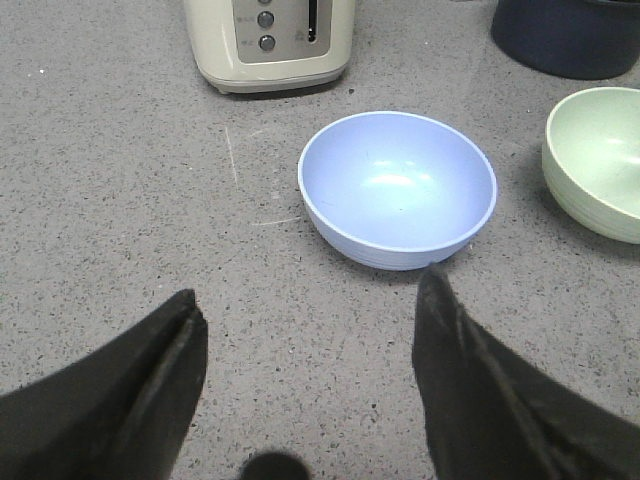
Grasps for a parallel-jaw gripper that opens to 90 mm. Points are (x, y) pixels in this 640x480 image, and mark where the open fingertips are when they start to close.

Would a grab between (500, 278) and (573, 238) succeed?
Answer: No

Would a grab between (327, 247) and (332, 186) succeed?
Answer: No

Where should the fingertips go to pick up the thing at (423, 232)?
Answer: [[384, 214], [497, 212]]

